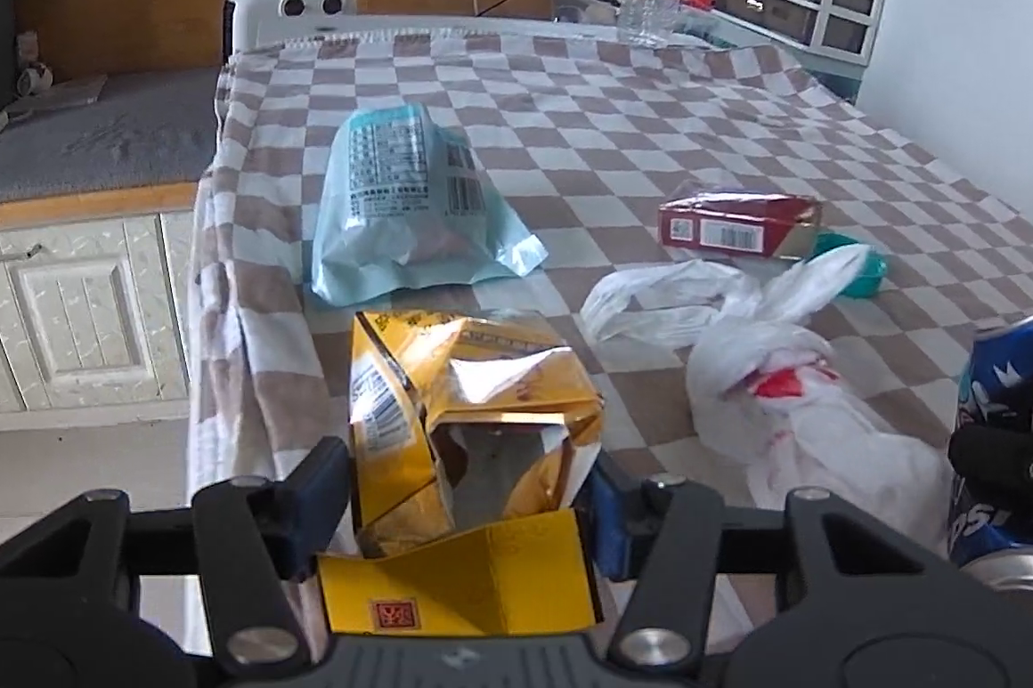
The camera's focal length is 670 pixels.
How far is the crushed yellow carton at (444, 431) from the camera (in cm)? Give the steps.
Physical size ≈ 5.3 cm
Edges: (352, 433), (600, 429)
Apparent size = √((600 − 352)² + (433 − 429)²) = 248 px
Distance = focal length × physical size ÷ apparent size = 670 × 5.3 ÷ 248 = 14.3 cm
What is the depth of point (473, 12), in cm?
150.9
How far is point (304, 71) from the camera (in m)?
0.598
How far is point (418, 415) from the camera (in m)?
0.136
